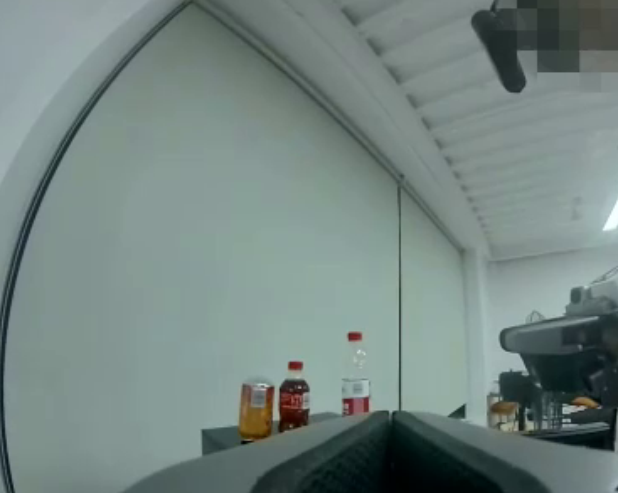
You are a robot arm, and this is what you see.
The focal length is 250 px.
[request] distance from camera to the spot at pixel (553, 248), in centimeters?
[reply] 243.9 cm.
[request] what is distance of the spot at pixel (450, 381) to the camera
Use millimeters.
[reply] 1863 mm.
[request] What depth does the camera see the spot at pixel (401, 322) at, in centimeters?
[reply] 152.7 cm.
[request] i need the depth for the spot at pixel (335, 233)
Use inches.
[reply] 51.6 in.
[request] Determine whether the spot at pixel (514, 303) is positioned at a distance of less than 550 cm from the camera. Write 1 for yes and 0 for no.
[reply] 1
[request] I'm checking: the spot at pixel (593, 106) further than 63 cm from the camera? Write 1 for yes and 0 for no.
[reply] 1
